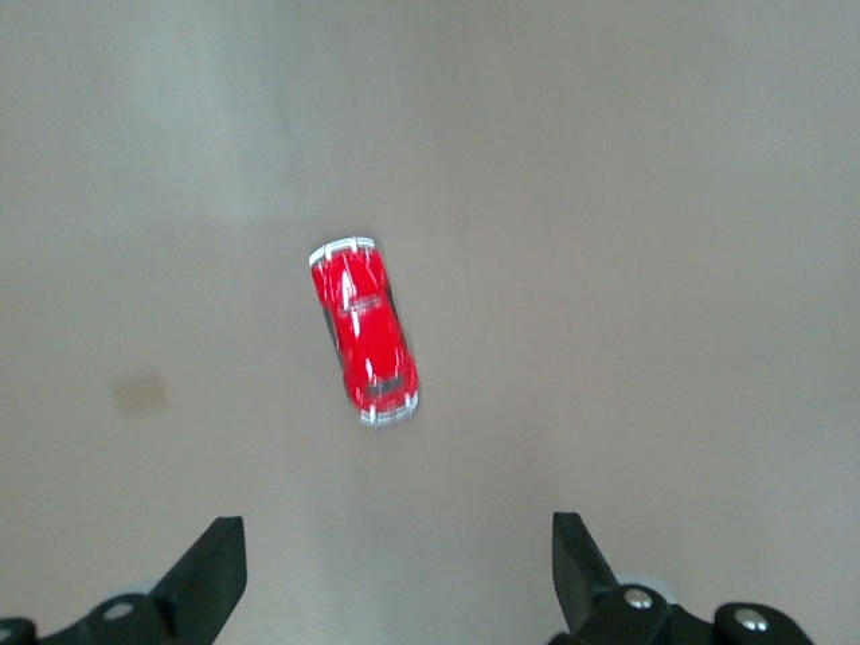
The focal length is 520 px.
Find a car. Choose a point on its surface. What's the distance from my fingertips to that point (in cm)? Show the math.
Where the fingertips would meet: pixel (401, 525), depth ≈ 16.4 cm
Car: pixel (347, 268), depth ≈ 31.8 cm
Forward = object depth - fingertip depth = 31.8 - 16.4 = 15.4 cm
Right of the fingertips ≈ -4.3 cm
Down from the fingertips ≈ -9.9 cm
Distance = √(forward² + right² + down²) = √(15.4² + (-4.3)² + (-9.9)²) = 18.8 cm
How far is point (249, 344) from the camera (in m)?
0.334
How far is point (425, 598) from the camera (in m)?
0.354
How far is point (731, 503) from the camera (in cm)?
39.0
